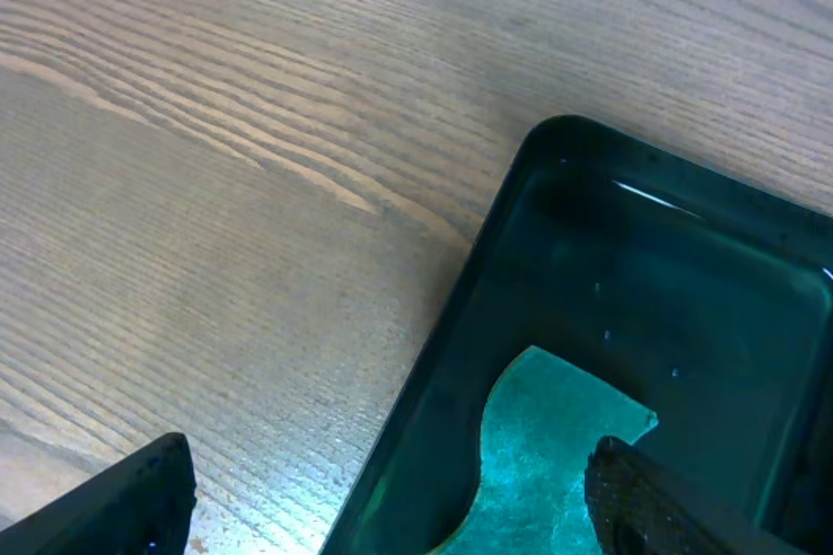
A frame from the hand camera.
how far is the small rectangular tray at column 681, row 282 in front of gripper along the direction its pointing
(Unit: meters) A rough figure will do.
0.17
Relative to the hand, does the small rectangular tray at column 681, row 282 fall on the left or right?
right
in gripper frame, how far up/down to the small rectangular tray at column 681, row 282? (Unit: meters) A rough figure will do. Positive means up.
-0.05
